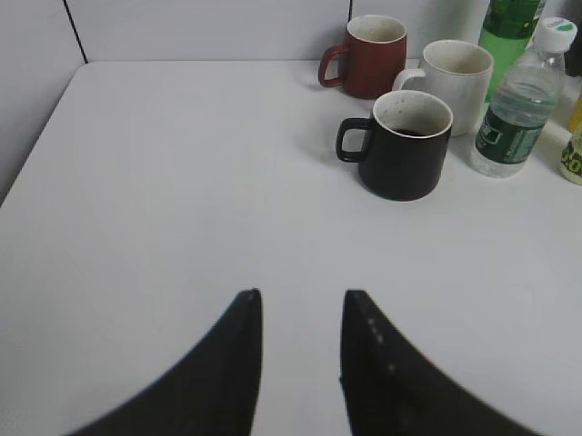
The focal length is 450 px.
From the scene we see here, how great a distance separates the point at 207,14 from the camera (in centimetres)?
63.2

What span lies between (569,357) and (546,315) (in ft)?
0.124

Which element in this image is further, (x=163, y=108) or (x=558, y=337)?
(x=163, y=108)

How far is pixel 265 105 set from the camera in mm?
601

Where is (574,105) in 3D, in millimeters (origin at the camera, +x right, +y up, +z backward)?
(382, 131, -609)

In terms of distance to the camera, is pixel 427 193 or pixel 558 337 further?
pixel 427 193

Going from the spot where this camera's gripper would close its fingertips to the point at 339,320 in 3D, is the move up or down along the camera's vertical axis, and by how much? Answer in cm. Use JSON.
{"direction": "down", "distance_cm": 6.5}

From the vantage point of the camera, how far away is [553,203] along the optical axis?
0.481 metres

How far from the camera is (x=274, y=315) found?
1.260 feet

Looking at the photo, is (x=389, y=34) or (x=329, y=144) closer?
(x=329, y=144)

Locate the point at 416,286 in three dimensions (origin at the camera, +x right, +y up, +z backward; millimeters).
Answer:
(113, -76, -406)

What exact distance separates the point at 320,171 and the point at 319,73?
0.161 meters

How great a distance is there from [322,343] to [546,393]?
0.173 meters

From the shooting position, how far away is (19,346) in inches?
14.31

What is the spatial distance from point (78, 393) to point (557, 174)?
1.720ft

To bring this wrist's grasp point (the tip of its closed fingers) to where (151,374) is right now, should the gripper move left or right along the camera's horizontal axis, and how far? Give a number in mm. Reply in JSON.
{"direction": "left", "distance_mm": 111}

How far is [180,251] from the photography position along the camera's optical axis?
0.430m

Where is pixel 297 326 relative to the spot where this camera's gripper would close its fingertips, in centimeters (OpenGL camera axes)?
(0.3, -6.9, -25.8)

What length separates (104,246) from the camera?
0.433m

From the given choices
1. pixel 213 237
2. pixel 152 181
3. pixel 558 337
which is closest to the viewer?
pixel 558 337

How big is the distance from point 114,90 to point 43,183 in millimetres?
187

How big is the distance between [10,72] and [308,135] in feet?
1.159

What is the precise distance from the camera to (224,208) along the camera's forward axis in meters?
0.470

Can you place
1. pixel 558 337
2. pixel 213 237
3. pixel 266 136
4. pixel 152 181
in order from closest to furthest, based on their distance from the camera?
1. pixel 558 337
2. pixel 213 237
3. pixel 152 181
4. pixel 266 136

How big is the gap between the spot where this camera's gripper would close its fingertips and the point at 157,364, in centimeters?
27.4

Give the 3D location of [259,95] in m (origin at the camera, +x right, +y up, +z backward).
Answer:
(-0.043, 0.147, -0.616)

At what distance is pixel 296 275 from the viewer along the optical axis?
1.353ft
